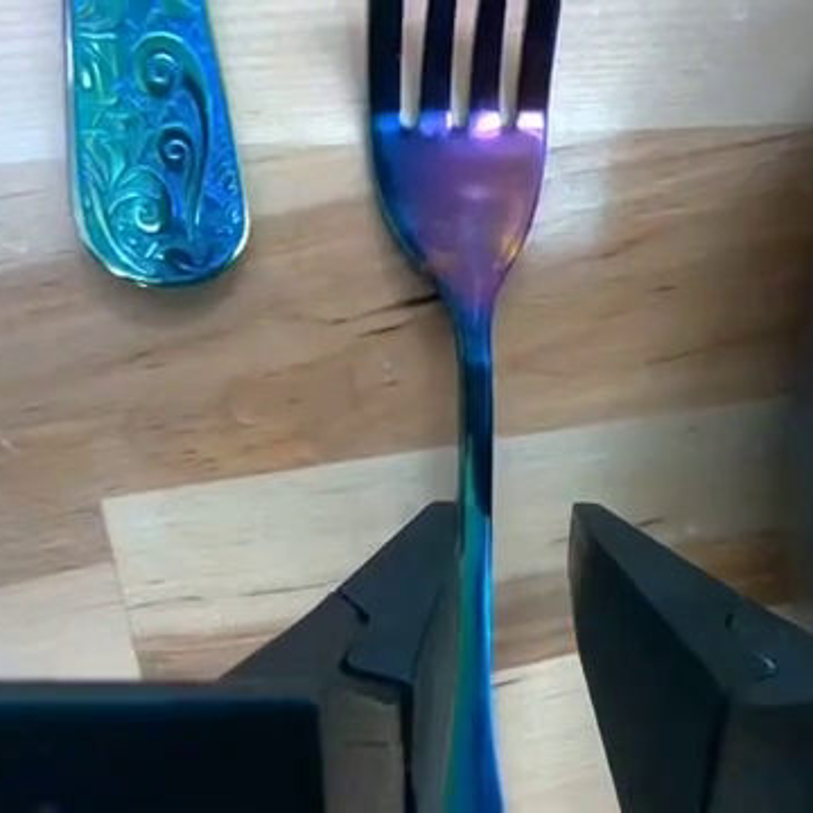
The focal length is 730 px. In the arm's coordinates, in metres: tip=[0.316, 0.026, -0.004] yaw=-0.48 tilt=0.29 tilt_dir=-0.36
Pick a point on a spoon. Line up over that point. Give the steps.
Spoon: at (150, 136)
Spot straight below the gripper: (505, 513)
Gap right in the image ≈ -0.046 m
Gap up in the image ≈ 0.057 m
Image right, in the arm's axes = (cos(yaw), sin(yaw)) = (cos(-0.48), sin(-0.48)) = (0.887, -0.462)
Image up, in the arm's axes = (-sin(yaw), cos(yaw)) = (0.462, 0.887)
Move = gap right × image right + gap up × image up = -0.046 × (0.887, -0.462) + 0.057 × (0.462, 0.887) = (-0.014, 0.072) m
New position = tip + move = (0.316, 0.026) + (-0.014, 0.072) = (0.302, 0.098) m
Distance to move = √((-0.014)² + 0.072²) = 0.073 m
Lined up already (within 0.02 m)? 0.073 ≥ 0.02, so no
